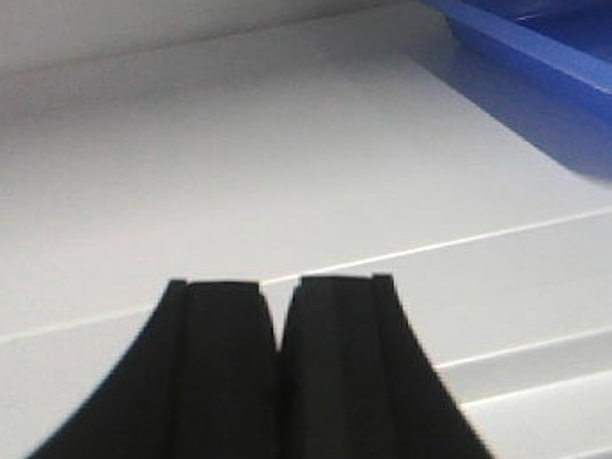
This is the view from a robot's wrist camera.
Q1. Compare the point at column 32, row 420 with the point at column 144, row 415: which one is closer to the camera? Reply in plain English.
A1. The nearer one is the point at column 144, row 415.

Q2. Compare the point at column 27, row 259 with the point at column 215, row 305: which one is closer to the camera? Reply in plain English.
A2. The nearer one is the point at column 215, row 305.

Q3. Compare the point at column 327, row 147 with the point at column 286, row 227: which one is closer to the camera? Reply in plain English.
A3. The nearer one is the point at column 286, row 227.

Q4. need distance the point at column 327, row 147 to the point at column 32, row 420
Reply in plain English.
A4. They're about 170 mm apart.

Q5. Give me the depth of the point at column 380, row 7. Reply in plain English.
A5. I'd say 574 mm.

